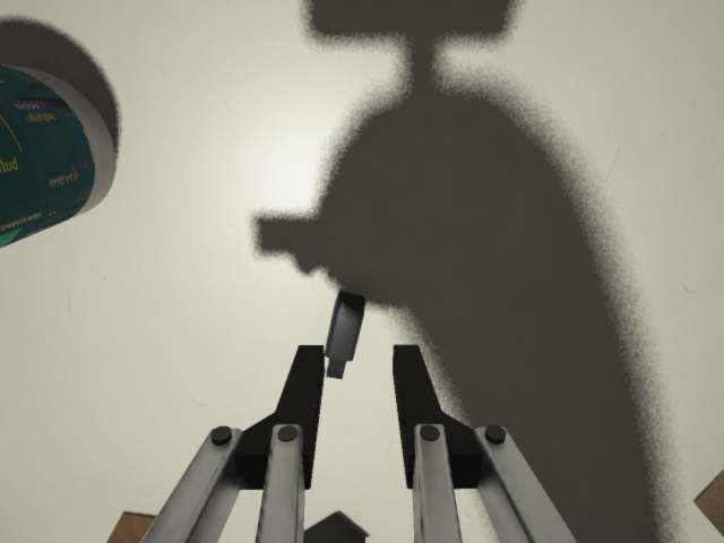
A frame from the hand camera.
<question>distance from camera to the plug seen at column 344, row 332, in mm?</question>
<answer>187</answer>
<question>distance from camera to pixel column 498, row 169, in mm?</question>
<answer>173</answer>
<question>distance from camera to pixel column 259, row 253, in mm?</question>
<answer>184</answer>
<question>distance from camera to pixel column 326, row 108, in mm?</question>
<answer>162</answer>
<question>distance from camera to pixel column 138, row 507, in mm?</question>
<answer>241</answer>
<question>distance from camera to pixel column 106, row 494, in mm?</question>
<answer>237</answer>
